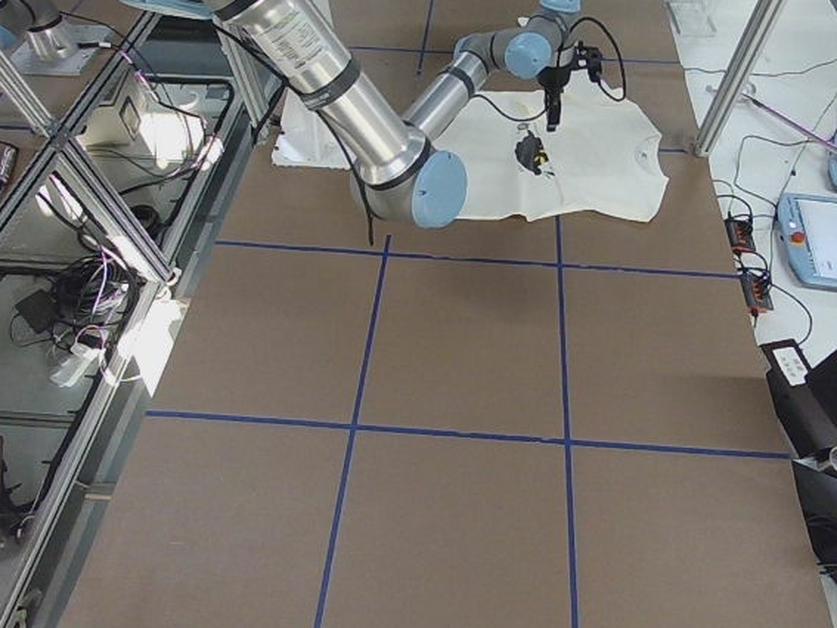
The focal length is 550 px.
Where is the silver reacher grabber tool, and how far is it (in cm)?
(833, 147), 158.2 cm
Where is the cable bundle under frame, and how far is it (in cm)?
(80, 309), 195.6 cm
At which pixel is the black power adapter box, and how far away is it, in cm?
(805, 414), 107.6 cm
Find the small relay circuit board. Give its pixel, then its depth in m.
(740, 232), 1.373 m
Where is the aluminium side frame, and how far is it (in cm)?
(104, 217), 175.2 cm
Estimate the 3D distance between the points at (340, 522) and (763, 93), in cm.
177.5
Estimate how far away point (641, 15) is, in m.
1.849
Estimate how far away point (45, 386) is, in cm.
183.1
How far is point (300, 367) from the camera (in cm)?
108.9
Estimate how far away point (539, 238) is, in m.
1.280
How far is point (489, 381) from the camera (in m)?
1.071
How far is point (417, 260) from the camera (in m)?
1.241
